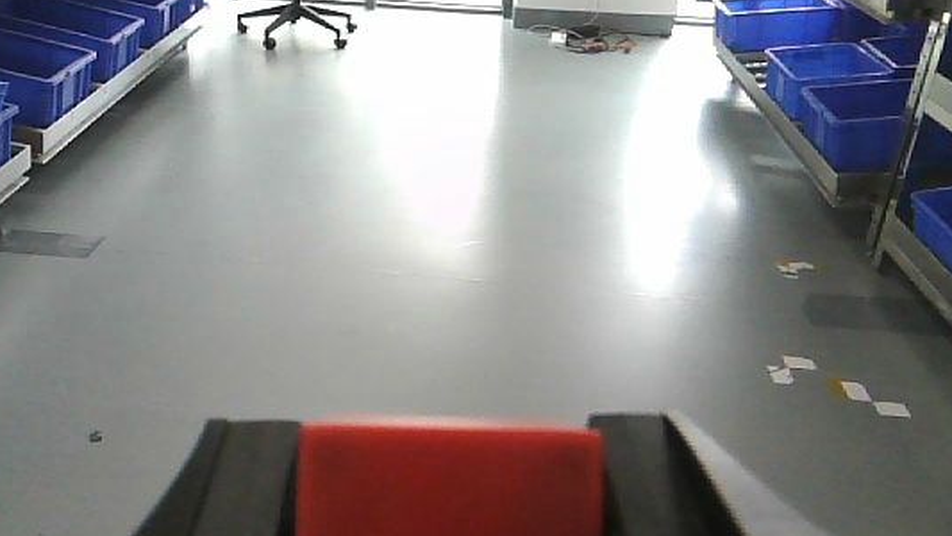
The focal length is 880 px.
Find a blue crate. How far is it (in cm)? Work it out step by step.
Location: (843, 58)
Edge pixels: (770, 92), (862, 48)
Apparent size = sqrt((862 - 770)**2 + (92 - 48)**2) = 102 px
Actual size ~ 36.6 cm
Distance = focal length * actual size / apparent size = 880 * 36.6 / 102 = 315.8 cm
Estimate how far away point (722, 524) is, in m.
0.087
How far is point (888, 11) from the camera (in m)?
2.325
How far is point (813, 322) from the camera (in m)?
2.196
